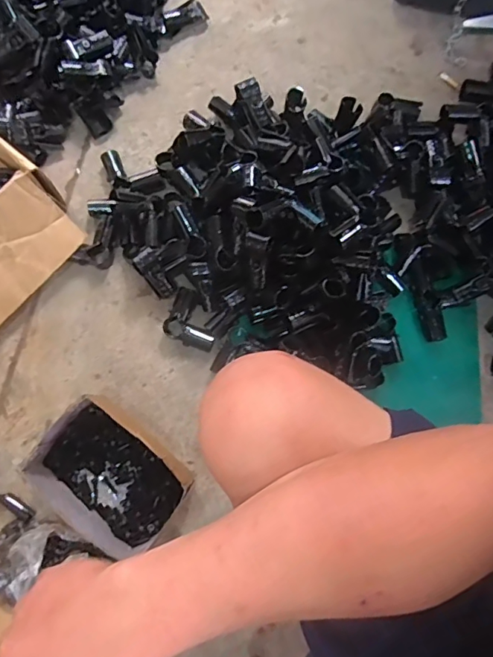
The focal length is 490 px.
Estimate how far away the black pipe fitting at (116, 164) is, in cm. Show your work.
Edge pixels: (109, 150), (121, 181)
True size ≈ 5.5 cm
Size in the image = √((121 - 109)² + (181 - 150)²) = 33 px
Depth = focal length · true size / size in the image = 490 · 5.5 / 33 = 81.7 cm
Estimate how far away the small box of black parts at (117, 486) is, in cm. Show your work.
Edge pixels: (48, 430), (163, 530)
True size ≈ 20.9 cm
Size in the image = √((163 - 48)² + (530 - 430)²) = 152 px
Depth = focal length · true size / size in the image = 490 · 20.9 / 152 = 67.4 cm
